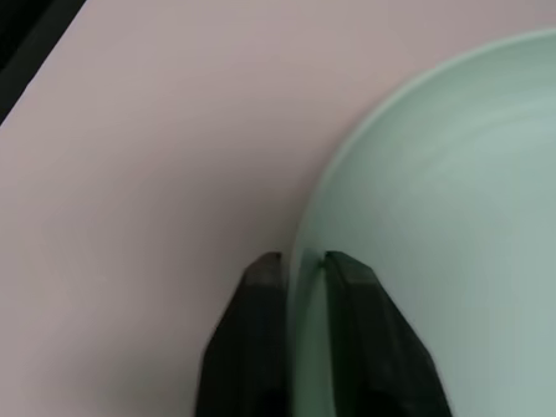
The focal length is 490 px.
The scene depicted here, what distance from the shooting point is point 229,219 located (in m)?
0.144

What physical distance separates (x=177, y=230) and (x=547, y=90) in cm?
11.9

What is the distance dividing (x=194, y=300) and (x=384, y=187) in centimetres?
6.5

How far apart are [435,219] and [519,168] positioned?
0.099 feet

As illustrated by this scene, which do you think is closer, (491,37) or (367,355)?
(367,355)

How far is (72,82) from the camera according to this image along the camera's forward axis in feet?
0.529

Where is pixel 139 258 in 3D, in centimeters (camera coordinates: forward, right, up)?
(14.1, -4.0, -1.4)

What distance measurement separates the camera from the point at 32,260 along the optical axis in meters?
0.143

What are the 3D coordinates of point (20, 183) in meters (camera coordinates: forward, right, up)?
(0.152, -0.082, 0.008)

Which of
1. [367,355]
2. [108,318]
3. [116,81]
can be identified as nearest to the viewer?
[367,355]

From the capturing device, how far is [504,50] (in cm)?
14.8

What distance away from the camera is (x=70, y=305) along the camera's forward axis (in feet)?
0.454

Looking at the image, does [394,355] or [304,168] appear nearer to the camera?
[394,355]

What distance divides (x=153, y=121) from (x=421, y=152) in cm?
8.3

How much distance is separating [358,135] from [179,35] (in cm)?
6.9

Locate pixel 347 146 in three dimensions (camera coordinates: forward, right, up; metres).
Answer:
(0.149, 0.021, 0.019)

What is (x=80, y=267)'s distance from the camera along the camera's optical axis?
0.463 ft

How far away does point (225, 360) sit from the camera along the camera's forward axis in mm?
79

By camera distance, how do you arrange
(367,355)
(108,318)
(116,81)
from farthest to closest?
(116,81)
(108,318)
(367,355)

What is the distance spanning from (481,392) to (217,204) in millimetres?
94

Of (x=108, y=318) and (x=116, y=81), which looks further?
(x=116, y=81)

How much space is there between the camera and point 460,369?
0.143m

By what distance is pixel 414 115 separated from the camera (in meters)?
0.147
